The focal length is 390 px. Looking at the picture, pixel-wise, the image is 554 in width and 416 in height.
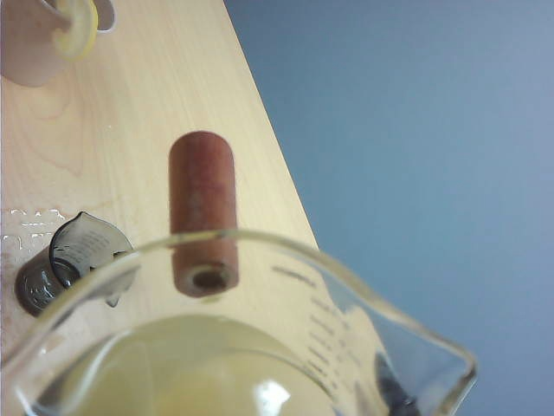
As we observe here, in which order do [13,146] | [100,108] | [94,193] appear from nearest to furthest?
[13,146] < [94,193] < [100,108]

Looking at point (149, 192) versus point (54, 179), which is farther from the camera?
point (149, 192)

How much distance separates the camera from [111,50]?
1.513 ft

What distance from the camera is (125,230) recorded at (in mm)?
367

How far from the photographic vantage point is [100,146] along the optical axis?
38.8 centimetres

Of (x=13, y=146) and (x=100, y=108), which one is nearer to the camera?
(x=13, y=146)

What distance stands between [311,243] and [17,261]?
433mm

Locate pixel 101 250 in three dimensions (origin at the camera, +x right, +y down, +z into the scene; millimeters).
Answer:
(-136, 33, 299)

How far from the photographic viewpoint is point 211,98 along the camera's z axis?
0.592 m

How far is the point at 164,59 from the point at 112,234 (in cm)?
33.5

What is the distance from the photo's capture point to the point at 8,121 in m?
0.323

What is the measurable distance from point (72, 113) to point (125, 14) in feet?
0.692

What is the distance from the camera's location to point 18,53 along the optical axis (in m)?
0.316

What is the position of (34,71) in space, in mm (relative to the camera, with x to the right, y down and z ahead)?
(-210, -115, 335)

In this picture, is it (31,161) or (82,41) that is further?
(31,161)

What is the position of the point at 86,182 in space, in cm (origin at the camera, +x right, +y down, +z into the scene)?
(-17.7, -2.2, 35.7)

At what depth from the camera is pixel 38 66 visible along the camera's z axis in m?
0.331

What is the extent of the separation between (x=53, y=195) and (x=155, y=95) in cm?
21.1

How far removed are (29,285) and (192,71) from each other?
0.409 m

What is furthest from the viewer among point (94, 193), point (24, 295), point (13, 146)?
point (94, 193)

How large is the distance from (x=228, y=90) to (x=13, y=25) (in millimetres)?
366

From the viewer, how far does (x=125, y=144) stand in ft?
1.362

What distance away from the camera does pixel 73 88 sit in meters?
0.391
